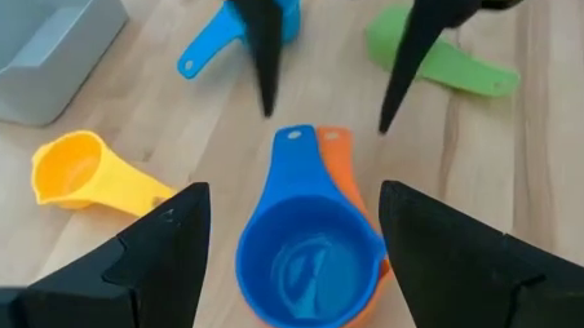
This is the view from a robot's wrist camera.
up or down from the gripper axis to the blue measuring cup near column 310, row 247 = down
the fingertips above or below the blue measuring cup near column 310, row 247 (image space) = above
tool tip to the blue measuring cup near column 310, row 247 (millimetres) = 167
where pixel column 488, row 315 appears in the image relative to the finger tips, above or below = below
